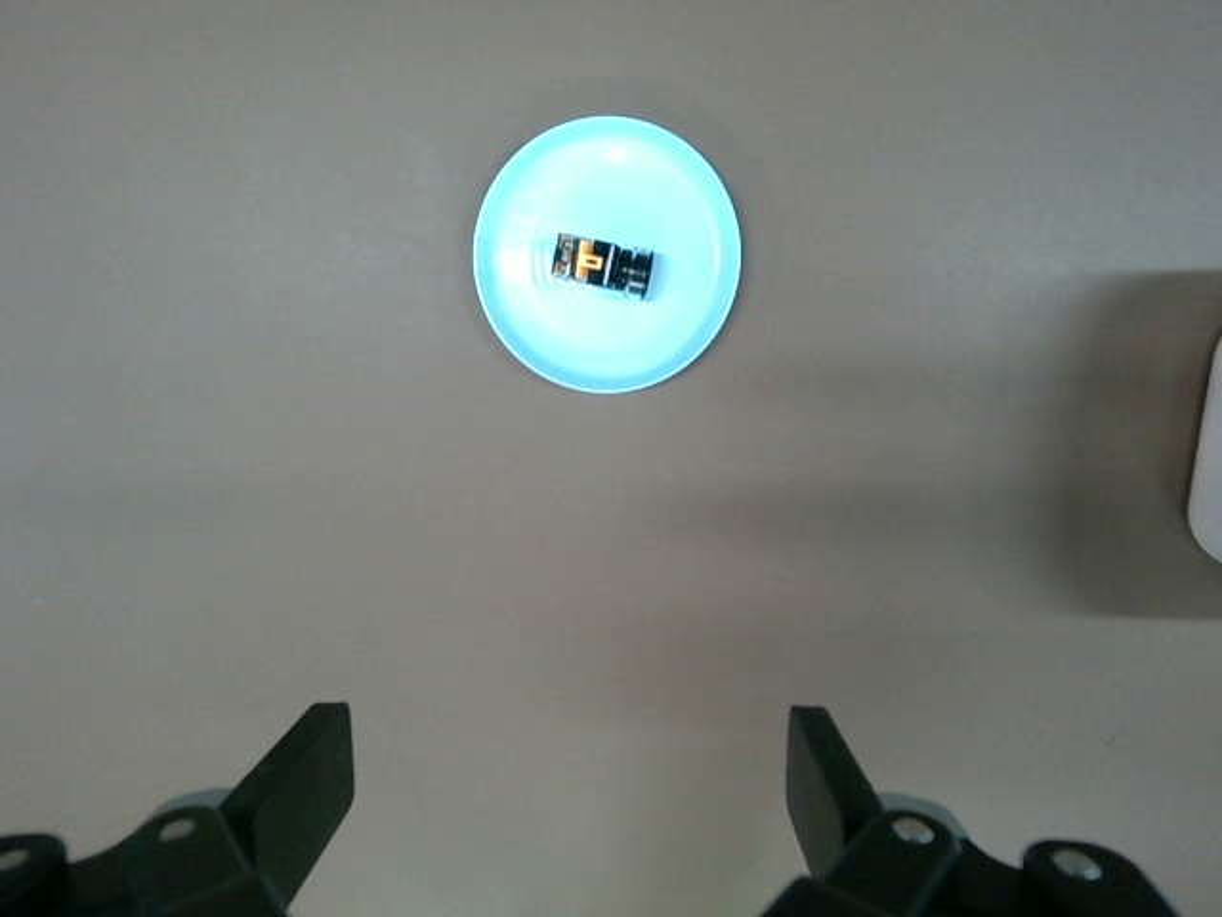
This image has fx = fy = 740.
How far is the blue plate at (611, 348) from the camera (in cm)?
49.8
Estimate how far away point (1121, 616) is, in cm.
56.6
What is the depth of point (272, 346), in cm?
55.0
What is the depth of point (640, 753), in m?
0.607
